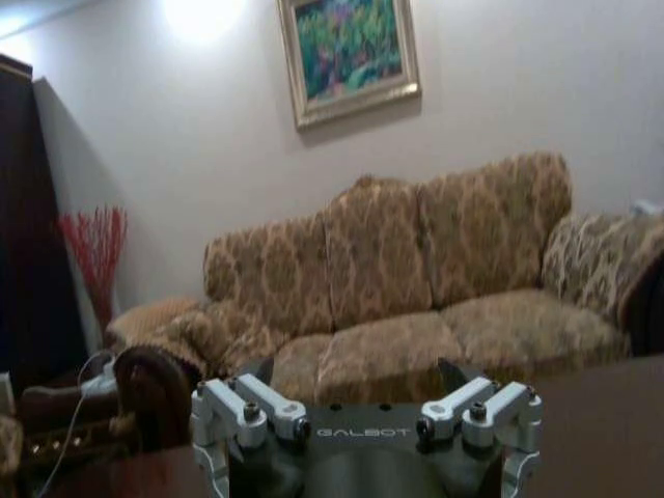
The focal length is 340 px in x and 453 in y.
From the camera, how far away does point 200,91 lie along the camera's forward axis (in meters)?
2.217

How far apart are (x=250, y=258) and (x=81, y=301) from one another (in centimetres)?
149.4

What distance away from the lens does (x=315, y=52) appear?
6.850ft

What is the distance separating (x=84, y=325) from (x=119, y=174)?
2.909 ft

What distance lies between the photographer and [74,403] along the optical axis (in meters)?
1.557

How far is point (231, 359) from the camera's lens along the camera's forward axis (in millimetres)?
1496

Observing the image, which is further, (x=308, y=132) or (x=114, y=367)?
(x=308, y=132)

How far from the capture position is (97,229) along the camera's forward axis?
2285mm

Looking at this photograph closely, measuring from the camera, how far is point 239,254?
1.935 metres

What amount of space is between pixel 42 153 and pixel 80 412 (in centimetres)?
160.2

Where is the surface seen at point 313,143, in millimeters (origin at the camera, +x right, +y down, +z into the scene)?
(-133, -529, 2149)

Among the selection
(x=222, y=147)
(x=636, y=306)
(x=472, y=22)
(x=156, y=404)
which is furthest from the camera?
(x=222, y=147)

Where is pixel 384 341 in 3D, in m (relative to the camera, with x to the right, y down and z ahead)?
(0.205, 0.270, 1.394)

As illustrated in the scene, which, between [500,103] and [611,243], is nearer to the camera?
[611,243]

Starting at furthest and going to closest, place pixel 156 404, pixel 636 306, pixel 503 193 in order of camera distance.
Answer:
pixel 503 193 > pixel 156 404 > pixel 636 306

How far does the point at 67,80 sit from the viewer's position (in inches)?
92.12

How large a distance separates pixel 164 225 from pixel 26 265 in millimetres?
829

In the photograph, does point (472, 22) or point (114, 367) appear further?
point (472, 22)

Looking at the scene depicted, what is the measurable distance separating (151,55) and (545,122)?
2506mm

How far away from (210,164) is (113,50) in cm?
89.7

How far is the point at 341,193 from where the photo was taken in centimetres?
213.5

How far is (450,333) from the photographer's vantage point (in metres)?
1.375

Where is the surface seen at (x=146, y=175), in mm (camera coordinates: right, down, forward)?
(-1291, -405, 2310)
